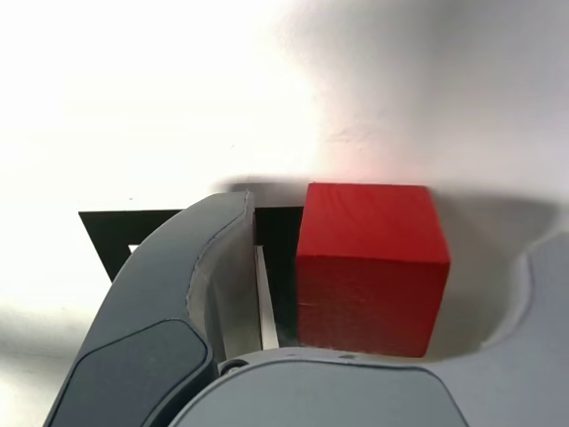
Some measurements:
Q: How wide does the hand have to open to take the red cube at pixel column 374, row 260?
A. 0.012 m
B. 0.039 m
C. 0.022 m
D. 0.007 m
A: B
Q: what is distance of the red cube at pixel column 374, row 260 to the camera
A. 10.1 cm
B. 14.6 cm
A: A
